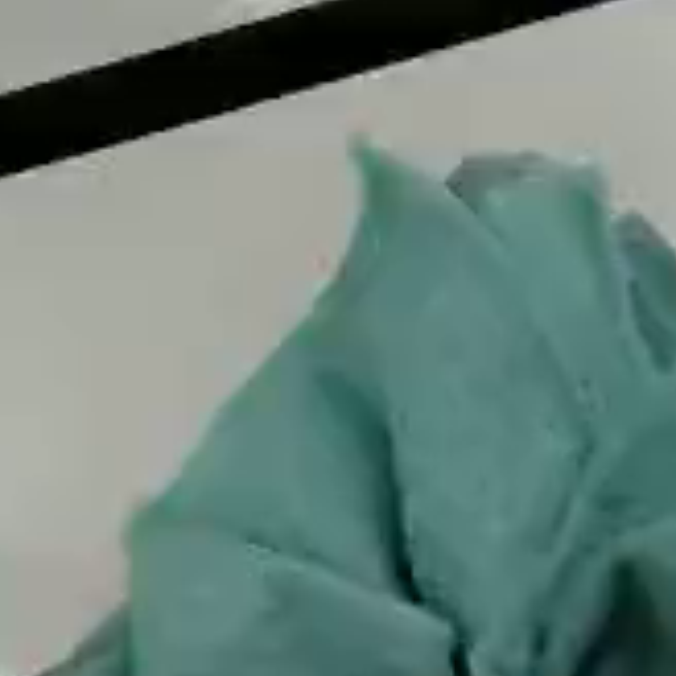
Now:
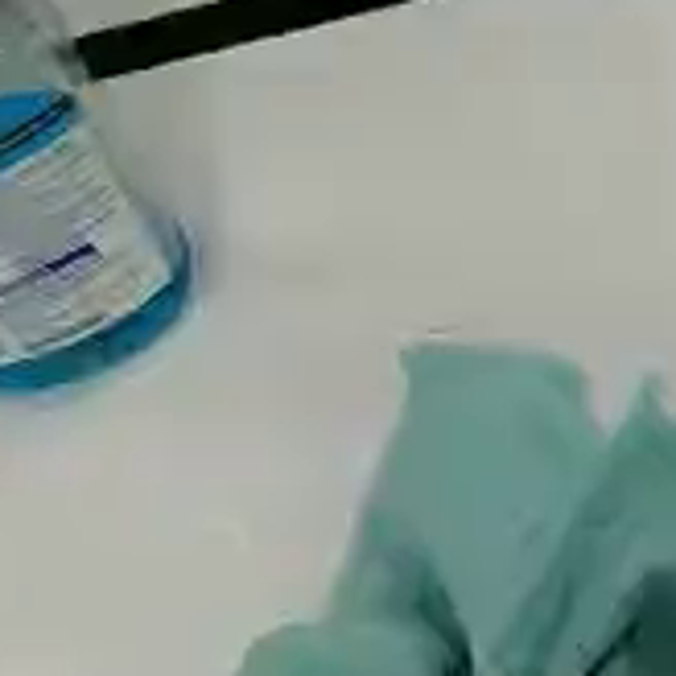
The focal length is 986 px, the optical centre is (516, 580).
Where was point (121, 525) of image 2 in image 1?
out of view
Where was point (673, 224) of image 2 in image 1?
out of view
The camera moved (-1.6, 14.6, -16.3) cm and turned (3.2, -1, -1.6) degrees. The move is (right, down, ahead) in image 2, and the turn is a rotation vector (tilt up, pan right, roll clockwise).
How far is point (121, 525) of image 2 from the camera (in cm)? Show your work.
Match in image 1: out of view, so can't triangulate
Depth: about 36.0 cm
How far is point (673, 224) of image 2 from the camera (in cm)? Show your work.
Match in image 1: out of view, so can't triangulate
Depth: about 39.5 cm
